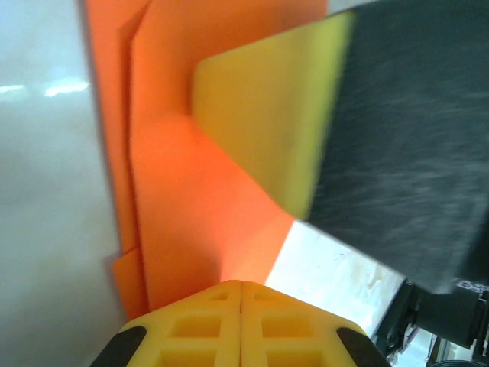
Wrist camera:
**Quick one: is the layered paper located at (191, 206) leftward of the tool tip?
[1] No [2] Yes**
[2]

